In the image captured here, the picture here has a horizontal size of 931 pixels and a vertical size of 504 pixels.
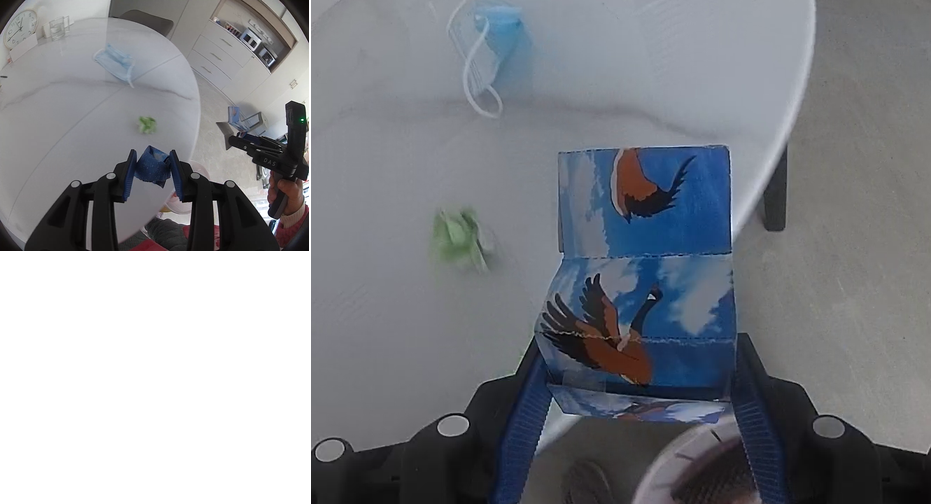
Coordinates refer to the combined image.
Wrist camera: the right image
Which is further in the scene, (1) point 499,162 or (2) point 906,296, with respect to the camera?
(2) point 906,296

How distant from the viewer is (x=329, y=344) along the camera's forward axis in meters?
0.277

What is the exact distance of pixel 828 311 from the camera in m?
0.892

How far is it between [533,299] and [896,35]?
157.9 cm

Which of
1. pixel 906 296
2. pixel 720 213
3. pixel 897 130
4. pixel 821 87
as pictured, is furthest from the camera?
pixel 821 87

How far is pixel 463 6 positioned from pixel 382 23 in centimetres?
21.0

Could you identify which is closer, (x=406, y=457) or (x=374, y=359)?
(x=406, y=457)

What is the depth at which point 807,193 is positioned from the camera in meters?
1.018

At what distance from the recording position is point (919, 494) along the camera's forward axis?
57 mm

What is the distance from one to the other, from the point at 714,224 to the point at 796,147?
110.5cm

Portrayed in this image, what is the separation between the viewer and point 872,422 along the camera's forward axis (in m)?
0.767

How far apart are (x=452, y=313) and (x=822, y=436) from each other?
0.781 ft

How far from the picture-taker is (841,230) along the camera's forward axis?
3.142ft

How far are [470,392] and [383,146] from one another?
253 millimetres

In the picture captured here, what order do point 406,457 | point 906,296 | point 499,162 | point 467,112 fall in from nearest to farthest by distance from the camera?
point 406,457 → point 499,162 → point 467,112 → point 906,296

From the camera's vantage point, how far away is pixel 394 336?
26.3cm

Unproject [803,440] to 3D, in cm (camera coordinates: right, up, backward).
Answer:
(3.4, -3.6, -7.1)

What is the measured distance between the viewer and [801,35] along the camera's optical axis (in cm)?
28.0

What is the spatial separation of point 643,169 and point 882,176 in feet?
3.679

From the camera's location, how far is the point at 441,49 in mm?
395

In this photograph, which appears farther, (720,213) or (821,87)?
(821,87)

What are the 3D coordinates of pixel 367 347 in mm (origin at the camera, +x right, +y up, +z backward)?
(-182, -69, -266)

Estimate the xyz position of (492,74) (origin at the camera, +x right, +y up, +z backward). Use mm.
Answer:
(-104, 141, -314)
